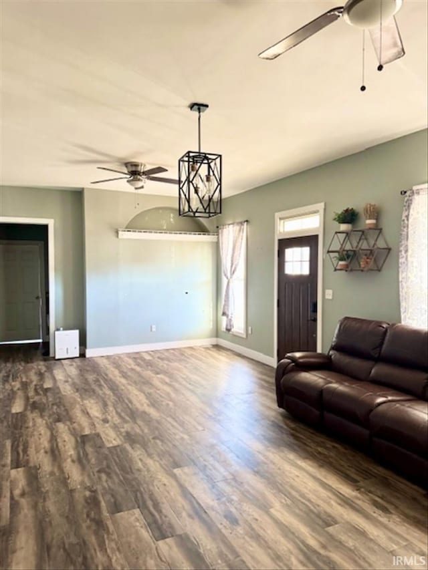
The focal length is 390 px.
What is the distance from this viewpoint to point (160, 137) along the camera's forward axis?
4062 mm

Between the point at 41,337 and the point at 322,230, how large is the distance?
6.66m

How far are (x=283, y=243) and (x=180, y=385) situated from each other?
256 cm

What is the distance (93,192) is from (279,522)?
5.86 meters

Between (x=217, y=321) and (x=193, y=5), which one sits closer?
(x=193, y=5)

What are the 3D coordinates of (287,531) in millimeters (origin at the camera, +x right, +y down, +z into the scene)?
(431, 1439, 2248)

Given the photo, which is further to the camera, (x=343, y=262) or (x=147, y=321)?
(x=147, y=321)

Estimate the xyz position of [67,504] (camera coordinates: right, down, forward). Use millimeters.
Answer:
(-959, 1437, 2518)

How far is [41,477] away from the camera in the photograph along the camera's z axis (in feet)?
9.36

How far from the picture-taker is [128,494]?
8.65 feet

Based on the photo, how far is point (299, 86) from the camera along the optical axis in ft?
9.59

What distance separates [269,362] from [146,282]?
8.90 feet

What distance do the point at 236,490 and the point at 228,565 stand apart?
2.33ft

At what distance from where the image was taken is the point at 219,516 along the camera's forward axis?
94.2 inches

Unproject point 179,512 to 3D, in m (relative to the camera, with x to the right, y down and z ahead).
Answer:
(-0.22, 1.44, 2.43)

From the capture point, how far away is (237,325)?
7.20m

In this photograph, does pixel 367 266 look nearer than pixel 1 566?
No

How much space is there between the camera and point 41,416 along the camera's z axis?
13.2 ft

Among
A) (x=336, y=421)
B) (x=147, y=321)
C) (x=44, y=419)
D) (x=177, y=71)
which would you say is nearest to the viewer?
(x=177, y=71)

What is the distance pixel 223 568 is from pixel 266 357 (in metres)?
4.37

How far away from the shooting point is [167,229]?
754cm

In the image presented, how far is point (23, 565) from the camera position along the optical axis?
1982 mm

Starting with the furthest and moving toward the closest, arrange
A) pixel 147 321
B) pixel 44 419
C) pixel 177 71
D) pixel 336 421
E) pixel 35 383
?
1. pixel 147 321
2. pixel 35 383
3. pixel 44 419
4. pixel 336 421
5. pixel 177 71
